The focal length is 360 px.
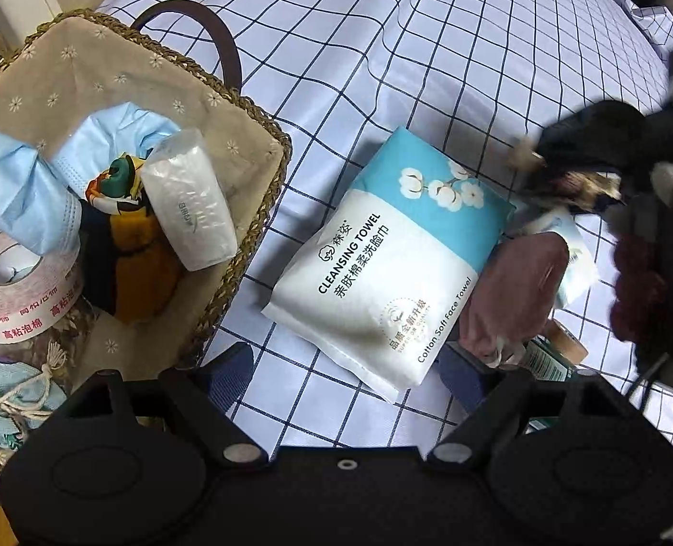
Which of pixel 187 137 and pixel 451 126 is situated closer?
pixel 187 137

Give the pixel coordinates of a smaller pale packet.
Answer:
[575,258]

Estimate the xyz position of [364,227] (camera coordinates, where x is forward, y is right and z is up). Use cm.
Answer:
(19.4, 1.5, 2.5)

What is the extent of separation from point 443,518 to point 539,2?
1.760 ft

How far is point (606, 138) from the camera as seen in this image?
142 millimetres

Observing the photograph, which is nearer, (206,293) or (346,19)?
(206,293)

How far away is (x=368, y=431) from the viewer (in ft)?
0.72

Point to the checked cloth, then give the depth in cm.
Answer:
[442, 48], 27.2 cm

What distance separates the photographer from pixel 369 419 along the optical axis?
222 millimetres

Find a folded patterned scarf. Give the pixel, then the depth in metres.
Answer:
[125, 249], 0.151 metres

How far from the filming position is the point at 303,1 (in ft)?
0.80

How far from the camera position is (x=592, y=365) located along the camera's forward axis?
0.785ft

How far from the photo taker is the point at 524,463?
0.171ft

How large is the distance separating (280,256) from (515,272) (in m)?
0.15

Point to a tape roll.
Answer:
(15, 283)

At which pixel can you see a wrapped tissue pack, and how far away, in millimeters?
(189,207), 132 millimeters

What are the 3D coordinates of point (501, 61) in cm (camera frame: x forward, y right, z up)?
(27.5, 15.8, 20.3)

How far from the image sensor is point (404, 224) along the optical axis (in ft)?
0.65

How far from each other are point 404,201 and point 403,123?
0.318ft

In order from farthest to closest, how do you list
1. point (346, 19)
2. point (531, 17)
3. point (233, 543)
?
point (531, 17) → point (346, 19) → point (233, 543)

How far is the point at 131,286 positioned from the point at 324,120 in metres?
0.17

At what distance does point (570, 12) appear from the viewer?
12.43 inches
